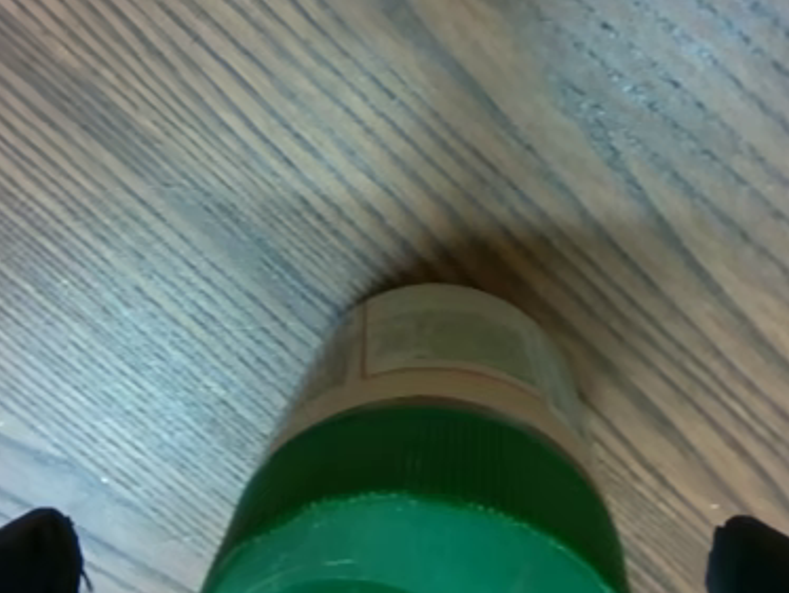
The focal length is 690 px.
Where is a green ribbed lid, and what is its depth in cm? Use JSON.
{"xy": [420, 564], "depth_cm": 8.4}
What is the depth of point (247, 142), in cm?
15.8
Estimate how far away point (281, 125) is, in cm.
15.6
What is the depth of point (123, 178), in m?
0.164
